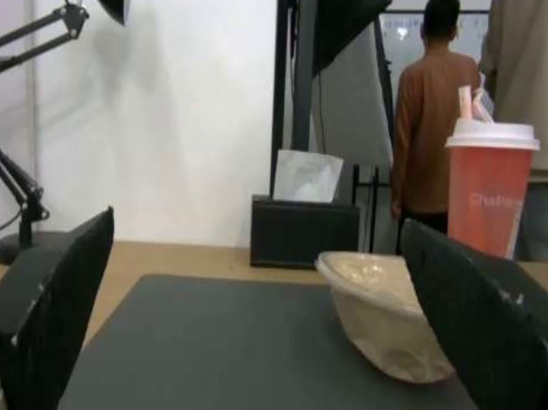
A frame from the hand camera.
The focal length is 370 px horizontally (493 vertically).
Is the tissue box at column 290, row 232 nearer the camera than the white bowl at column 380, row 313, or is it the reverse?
The white bowl.
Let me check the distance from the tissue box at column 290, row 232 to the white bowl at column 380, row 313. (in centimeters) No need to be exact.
36 cm.
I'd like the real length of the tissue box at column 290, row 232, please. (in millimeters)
193 mm.
